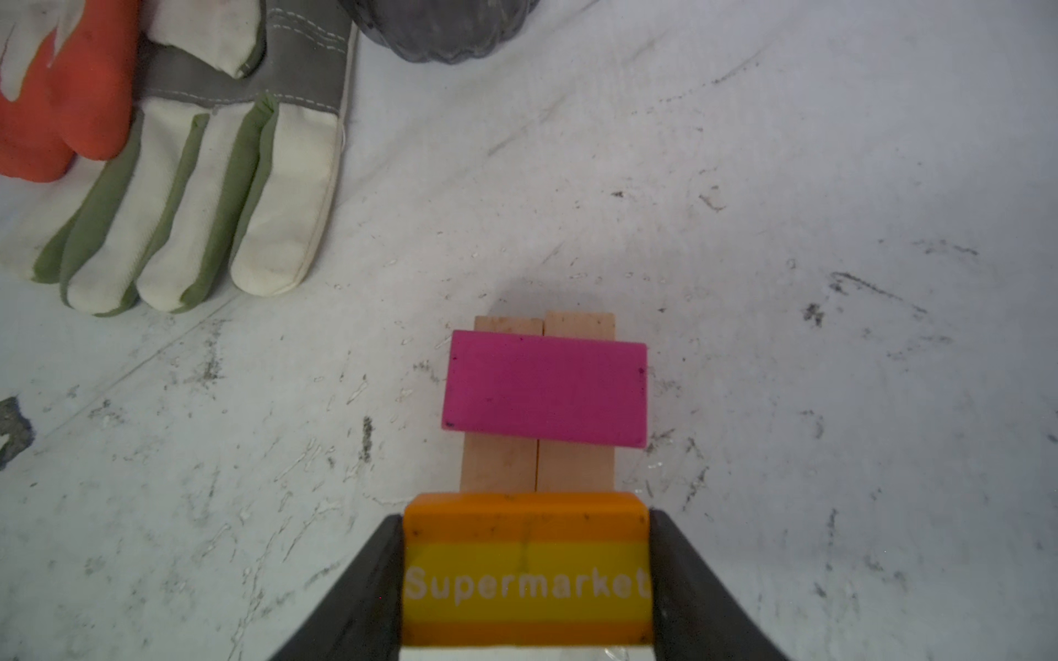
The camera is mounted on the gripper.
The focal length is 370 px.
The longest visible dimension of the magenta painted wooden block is 2.3 inches.
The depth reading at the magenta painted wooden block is 4.4 inches.
